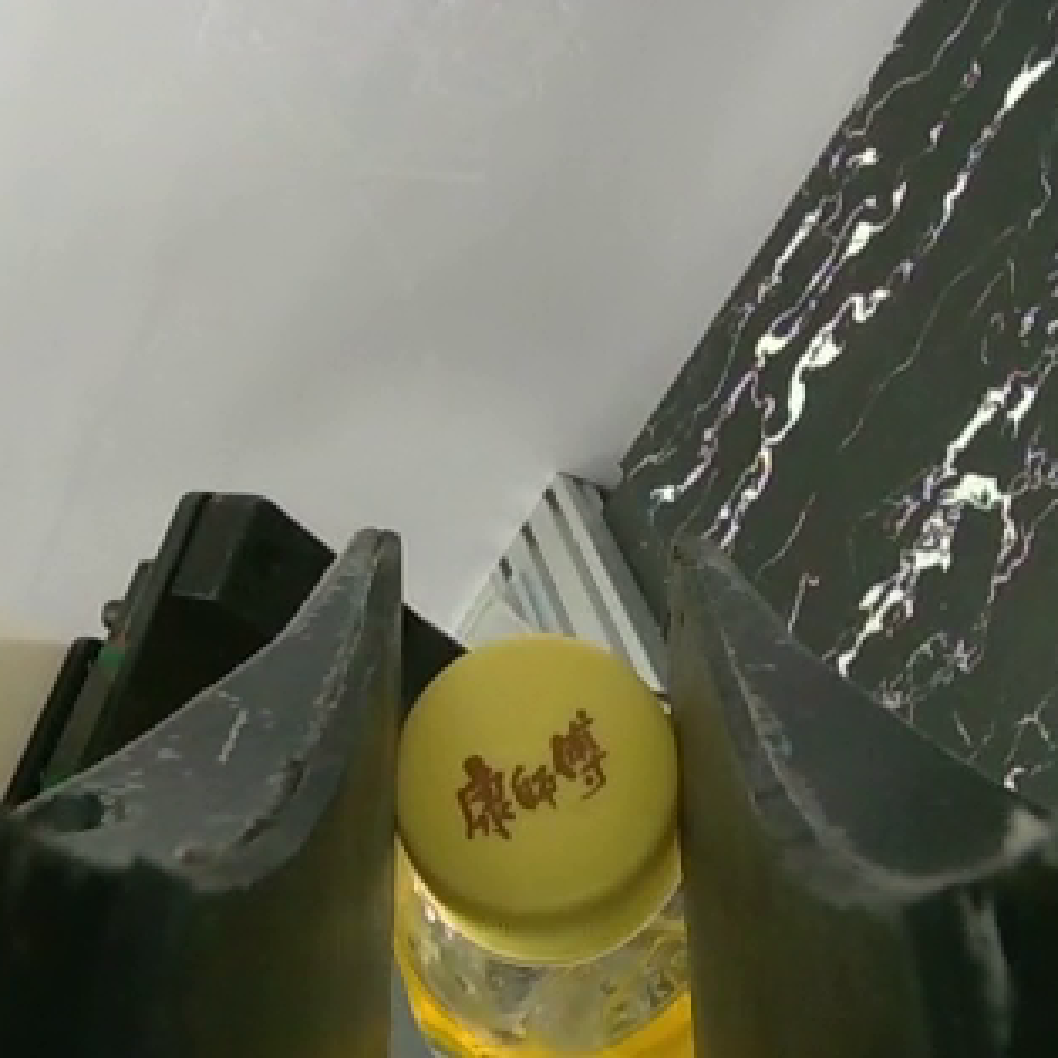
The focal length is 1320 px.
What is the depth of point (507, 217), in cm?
75.1
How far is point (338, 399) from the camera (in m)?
0.785
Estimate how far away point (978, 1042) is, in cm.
4.4
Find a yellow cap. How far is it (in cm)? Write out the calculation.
Location: (537, 753)
Opposite edges: (537, 638), (537, 961)
Size in pixels = 961 − 638 = 323 px
True size ≈ 2.9 cm
Depth = focal length × true size ÷ size in pixels = 1320 × 2.9 ÷ 323 = 11.9 cm
